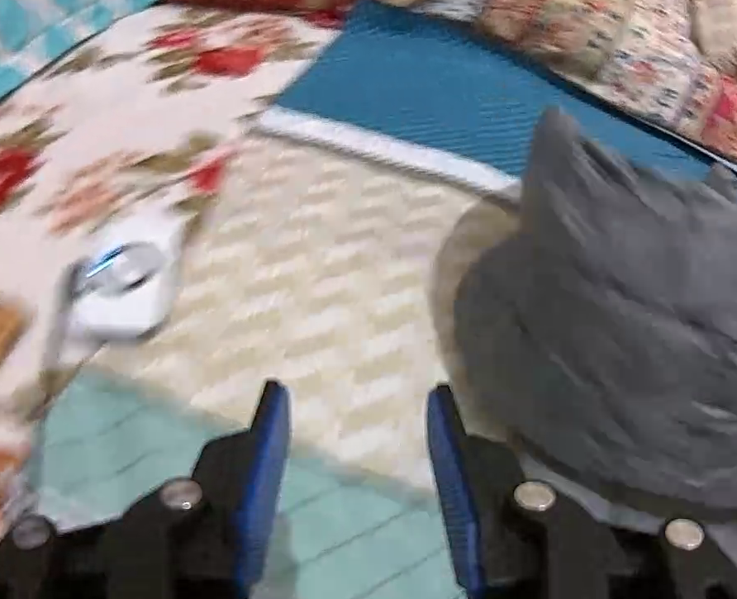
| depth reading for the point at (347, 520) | 24.0 cm |
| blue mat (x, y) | (431, 89) |
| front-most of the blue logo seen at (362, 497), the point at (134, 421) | not in the image |
